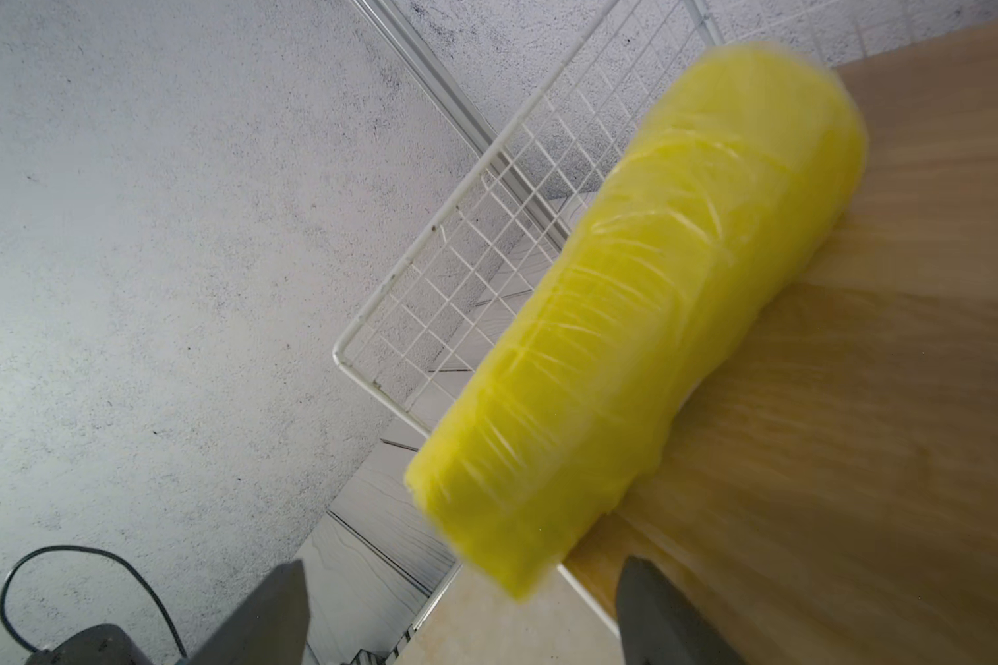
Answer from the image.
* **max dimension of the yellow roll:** 134 mm
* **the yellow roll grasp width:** 46 mm
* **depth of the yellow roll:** 102 mm
